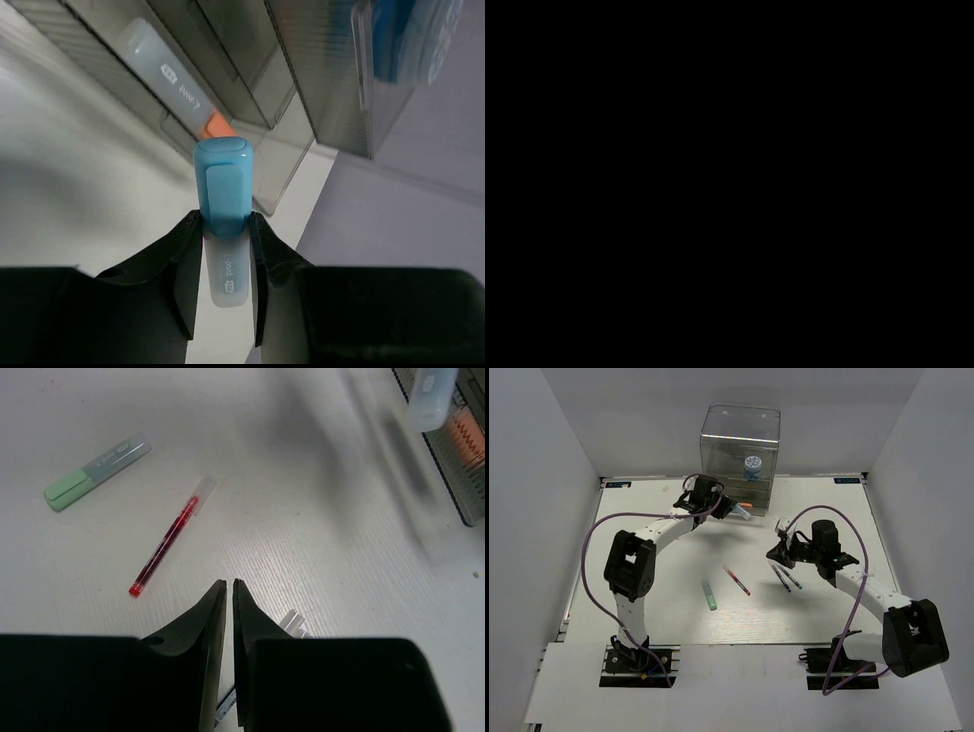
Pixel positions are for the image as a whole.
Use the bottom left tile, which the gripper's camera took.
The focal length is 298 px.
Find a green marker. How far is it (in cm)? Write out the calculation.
Position in the image: (97, 472)
Endpoints: (47, 503), (146, 438)
Span in the image = √((146 - 47)² + (503 - 438)²) = 118 px
Physical span ≈ 11.9 cm
Depth = focal length · physical span / span in the image = 298 · 11.9 / 118 = 30.1 cm
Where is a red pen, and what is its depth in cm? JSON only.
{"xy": [166, 546], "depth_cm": 28.6}
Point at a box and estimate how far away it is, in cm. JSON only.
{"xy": [463, 467], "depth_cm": 25.6}
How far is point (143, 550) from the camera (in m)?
0.288
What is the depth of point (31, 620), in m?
0.265
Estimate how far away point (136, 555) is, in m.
0.286
